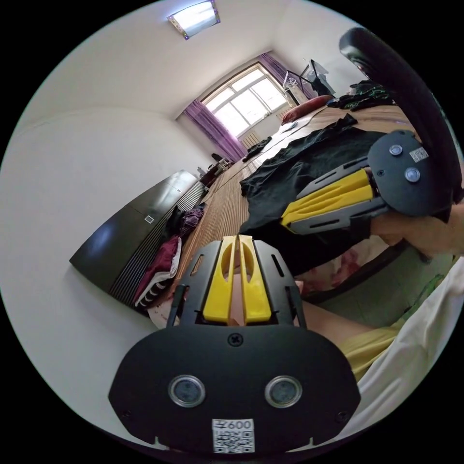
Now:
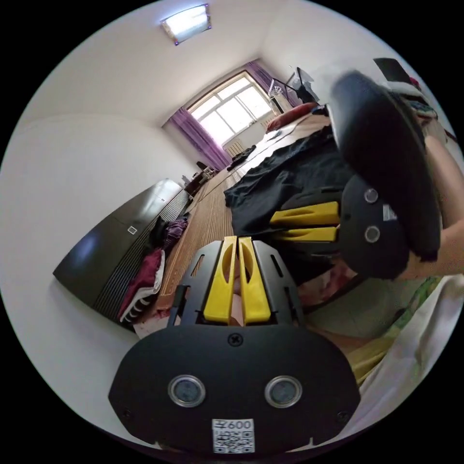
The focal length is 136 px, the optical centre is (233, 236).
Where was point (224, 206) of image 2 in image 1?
[240, 195]
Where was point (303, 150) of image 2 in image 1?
[318, 142]
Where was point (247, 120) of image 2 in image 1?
[262, 112]
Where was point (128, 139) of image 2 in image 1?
[143, 132]
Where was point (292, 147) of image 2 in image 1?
[307, 139]
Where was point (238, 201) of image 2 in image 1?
[254, 191]
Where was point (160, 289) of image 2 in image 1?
[176, 273]
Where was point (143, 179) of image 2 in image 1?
[159, 170]
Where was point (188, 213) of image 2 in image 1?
[204, 203]
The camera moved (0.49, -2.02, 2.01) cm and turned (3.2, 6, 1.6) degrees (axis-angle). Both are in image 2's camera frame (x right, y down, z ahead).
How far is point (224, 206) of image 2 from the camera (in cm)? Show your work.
Same point in image 1: (240, 195)
Lens distortion: small
Corrected for the turn = (240, 195) rotated by (-3.2, -6, -1.6) degrees = (225, 203)
Disparity in y = 203 - 206 = -3 px, too small to triangulate
Estimated depth ~ 72.5 cm
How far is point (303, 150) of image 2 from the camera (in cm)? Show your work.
Same point in image 1: (318, 142)
Lens distortion: too large to triangulate
Estimated depth ~ 47.8 cm
